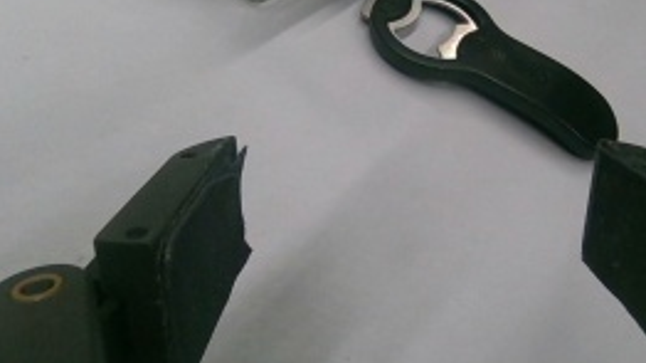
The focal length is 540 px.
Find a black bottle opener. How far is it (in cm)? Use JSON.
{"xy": [489, 62], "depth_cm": 18.5}
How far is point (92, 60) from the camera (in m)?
0.163
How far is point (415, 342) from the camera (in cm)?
13.9
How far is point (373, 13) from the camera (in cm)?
19.2
